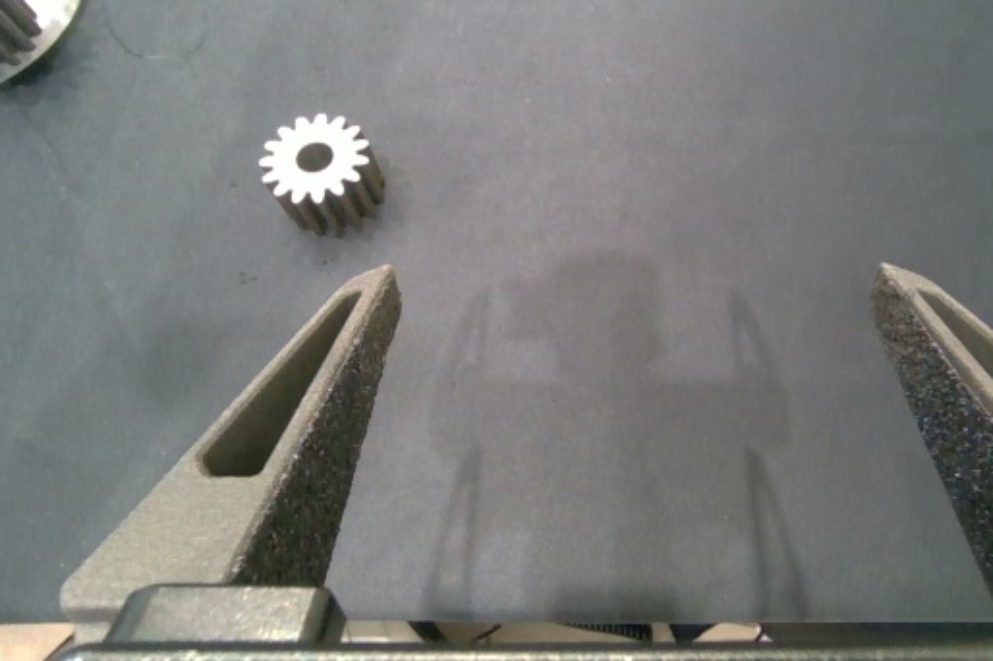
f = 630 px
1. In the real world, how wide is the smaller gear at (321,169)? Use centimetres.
Approximately 4.1 cm
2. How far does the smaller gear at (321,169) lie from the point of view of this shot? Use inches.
Approximately 9.8 in
